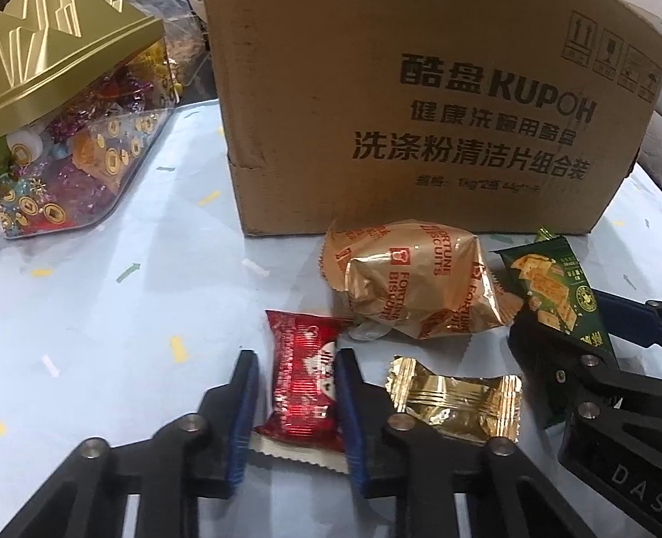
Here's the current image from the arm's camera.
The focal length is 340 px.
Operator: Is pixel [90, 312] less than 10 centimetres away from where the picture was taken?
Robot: no
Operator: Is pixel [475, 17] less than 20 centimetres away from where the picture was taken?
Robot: yes
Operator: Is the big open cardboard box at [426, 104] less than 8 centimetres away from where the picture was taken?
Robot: no
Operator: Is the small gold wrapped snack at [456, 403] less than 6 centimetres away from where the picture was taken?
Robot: no
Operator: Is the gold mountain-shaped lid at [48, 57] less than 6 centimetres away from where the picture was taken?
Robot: no
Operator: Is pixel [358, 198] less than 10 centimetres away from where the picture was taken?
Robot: no
